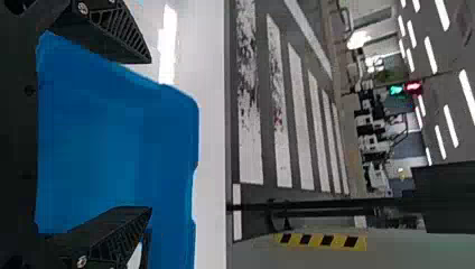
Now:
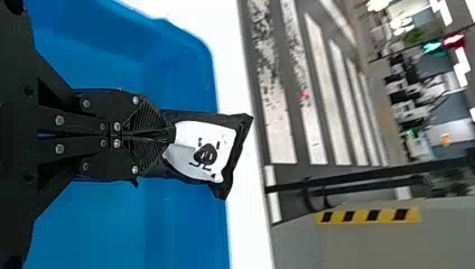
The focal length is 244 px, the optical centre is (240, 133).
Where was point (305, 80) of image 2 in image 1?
[280, 105]
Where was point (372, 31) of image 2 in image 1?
[347, 67]
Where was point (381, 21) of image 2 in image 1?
[356, 59]
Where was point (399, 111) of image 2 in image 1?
[364, 143]
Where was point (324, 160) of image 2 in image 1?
[290, 184]
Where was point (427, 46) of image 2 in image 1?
[392, 88]
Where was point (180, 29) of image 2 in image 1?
[178, 91]
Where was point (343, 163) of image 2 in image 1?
[307, 187]
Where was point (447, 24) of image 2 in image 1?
[412, 70]
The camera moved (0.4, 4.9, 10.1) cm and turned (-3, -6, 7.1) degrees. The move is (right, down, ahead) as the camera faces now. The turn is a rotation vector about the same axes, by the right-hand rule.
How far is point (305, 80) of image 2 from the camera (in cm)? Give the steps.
Same point in image 1: (280, 105)
Lens distortion: small
Without the rotation = (280, 105) rotated by (3, 6, -7.1) degrees = (302, 85)
Disparity in y = 85 - 80 = 5 px, too small to triangulate
Estimated depth ≈ 290.8 cm
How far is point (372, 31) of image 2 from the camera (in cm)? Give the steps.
Same point in image 1: (347, 67)
Lens distortion: small
Without the rotation = (347, 67) rotated by (3, 6, -7.1) degrees = (371, 34)
Disparity in y = 34 - 31 = 3 px, too small to triangulate
Estimated depth ≈ 679.8 cm
